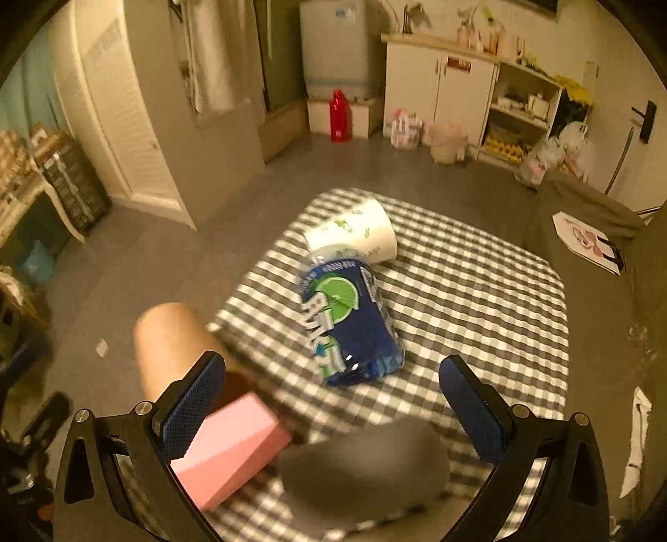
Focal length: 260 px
<question>Point (492,112) or point (225,296), farther from camera? Tell me briefly.</question>
<answer>Looks like point (492,112).</answer>
<question>From the camera's point of view, which is nearer: point (426,465) or point (164,444)? Tell me briefly.</question>
<answer>Going with point (164,444).</answer>
<question>Estimate the distance from the camera to point (232,86). A rough figure will do. Tell me briefly.</question>
<answer>It's 0.85 meters away.</answer>
